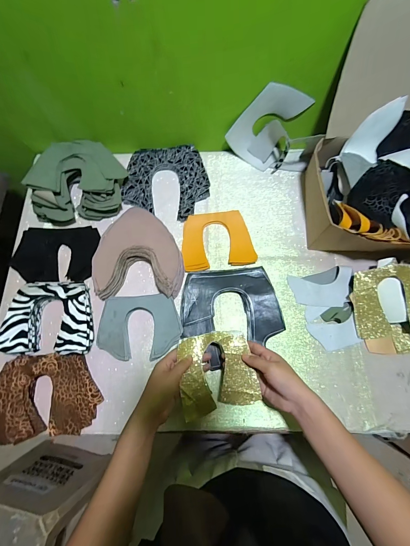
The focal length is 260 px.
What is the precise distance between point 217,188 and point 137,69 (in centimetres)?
26.2

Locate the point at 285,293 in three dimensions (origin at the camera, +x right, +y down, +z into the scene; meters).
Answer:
(0.163, 0.042, 0.530)

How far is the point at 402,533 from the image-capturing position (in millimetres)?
285

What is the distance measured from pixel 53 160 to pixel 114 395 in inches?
19.36

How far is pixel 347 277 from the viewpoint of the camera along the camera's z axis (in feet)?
1.699

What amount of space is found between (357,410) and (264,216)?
0.410 m

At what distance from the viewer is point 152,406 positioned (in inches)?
14.50

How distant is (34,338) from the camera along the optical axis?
0.491 metres

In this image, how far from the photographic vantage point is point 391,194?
45.3cm

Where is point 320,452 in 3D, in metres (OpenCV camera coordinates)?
(0.156, 0.243, 0.356)

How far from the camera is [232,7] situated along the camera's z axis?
0.416 meters

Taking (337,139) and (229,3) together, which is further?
(337,139)

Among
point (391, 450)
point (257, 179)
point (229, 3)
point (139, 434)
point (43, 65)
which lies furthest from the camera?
point (391, 450)

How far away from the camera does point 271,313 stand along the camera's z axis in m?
0.499

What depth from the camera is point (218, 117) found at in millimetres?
558

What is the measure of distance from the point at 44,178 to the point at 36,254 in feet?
0.509

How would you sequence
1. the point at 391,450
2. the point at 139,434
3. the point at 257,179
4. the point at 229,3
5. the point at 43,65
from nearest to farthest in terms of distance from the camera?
the point at 139,434 < the point at 229,3 < the point at 43,65 < the point at 257,179 < the point at 391,450

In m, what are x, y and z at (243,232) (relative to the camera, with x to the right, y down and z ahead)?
(0.084, -0.089, 0.568)

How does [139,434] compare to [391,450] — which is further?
[391,450]

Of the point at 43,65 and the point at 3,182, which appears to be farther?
the point at 3,182

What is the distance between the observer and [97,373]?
0.498m

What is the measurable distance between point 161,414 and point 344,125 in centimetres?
58.6

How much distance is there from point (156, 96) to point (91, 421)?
61.5 centimetres
